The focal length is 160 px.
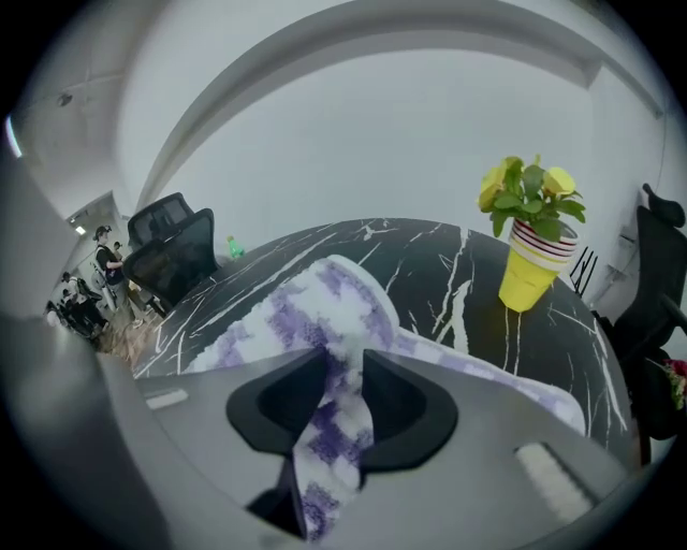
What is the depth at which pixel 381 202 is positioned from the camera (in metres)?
0.666

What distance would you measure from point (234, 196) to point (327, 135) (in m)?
0.698

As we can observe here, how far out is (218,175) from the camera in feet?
2.548

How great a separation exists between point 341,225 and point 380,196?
0.306 m

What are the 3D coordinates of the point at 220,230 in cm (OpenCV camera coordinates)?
(-99.1, -31.9, 106.3)

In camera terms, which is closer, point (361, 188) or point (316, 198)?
point (361, 188)

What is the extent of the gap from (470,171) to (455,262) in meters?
0.535

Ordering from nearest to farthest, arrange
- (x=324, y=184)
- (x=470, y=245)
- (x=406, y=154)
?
(x=470, y=245) < (x=406, y=154) < (x=324, y=184)

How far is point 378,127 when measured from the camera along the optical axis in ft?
1.593

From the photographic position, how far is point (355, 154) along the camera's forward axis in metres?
0.570

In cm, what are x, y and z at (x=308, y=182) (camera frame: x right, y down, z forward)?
(-18.0, -41.7, 69.3)

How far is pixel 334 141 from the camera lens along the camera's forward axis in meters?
0.556

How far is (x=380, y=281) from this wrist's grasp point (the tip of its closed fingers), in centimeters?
14.5

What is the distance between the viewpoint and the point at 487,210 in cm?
13.4

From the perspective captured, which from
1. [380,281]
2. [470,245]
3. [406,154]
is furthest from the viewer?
[406,154]

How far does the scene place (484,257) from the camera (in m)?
0.234

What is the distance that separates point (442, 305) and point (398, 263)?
0.105 meters

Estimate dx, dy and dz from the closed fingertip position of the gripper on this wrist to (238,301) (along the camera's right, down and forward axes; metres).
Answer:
(-0.188, 0.001, 0.151)

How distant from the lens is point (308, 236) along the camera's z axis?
17.27 inches

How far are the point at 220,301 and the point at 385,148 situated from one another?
28.01 inches

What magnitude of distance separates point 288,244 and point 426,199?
1.865 ft

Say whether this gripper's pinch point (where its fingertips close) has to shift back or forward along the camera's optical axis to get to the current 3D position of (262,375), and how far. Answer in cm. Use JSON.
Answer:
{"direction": "back", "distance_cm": 4.1}

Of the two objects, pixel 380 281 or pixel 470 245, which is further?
pixel 470 245

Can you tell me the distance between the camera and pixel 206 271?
31.27 inches

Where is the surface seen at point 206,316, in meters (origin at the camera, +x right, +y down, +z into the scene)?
(-0.257, 0.083, 0.237)

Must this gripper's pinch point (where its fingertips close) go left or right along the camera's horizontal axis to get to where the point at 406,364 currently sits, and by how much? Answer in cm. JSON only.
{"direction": "right", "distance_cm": 4.1}

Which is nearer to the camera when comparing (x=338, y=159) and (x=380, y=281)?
(x=380, y=281)
